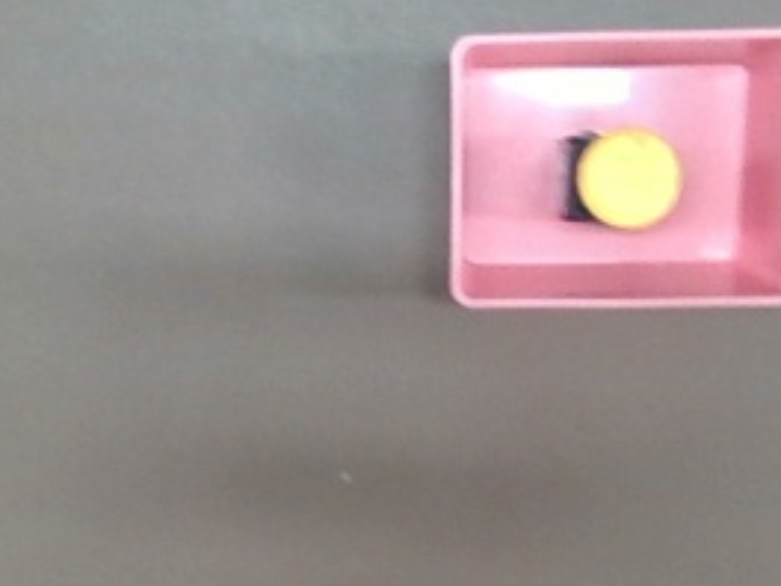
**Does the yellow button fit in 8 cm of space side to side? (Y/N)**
Y

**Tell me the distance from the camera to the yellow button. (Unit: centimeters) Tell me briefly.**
The camera depth at the yellow button is 45.1 cm.

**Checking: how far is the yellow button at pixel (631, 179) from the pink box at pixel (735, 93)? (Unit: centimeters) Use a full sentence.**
distance from the yellow button at pixel (631, 179) to the pink box at pixel (735, 93) is roughly 10.7 cm

